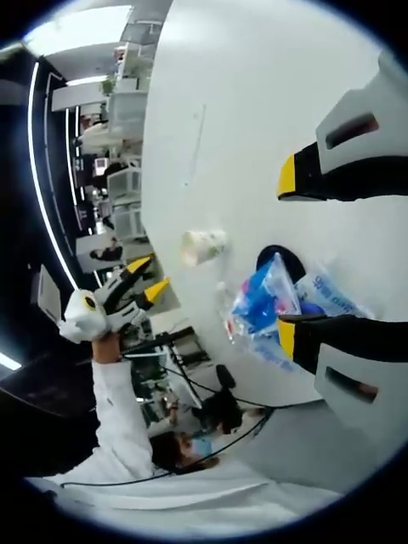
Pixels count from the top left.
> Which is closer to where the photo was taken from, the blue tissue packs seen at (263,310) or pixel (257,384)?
the blue tissue packs seen at (263,310)
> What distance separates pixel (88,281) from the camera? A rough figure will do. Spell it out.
one hundred ninety-six inches
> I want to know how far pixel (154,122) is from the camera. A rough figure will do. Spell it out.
twenty-three inches
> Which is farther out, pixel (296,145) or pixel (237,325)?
pixel (237,325)
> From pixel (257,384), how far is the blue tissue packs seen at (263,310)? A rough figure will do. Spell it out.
eleven inches
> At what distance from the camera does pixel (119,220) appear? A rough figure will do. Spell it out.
one hundred seven inches
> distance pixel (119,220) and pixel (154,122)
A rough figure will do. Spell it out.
ninety-six inches
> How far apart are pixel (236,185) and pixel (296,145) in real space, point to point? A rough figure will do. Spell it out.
six inches
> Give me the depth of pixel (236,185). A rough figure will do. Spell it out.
twelve inches
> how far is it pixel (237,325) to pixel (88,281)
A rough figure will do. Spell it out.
two hundred thirty-two inches
